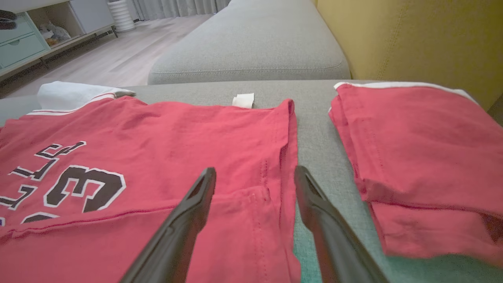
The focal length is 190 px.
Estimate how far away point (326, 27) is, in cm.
64.2
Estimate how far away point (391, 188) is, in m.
0.125
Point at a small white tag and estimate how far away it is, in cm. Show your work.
Position in the image: (243, 100)
Edge pixels: (233, 98), (254, 101)
Apparent size = √((254 - 233)² + (101 - 98)²) = 21 px
Actual size ≈ 2.9 cm
Distance from the camera = focal length · actual size / apparent size = 190 · 2.9 / 21 = 26.2 cm
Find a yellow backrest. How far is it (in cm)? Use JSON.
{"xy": [412, 39], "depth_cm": 34.6}
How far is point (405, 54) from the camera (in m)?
0.365
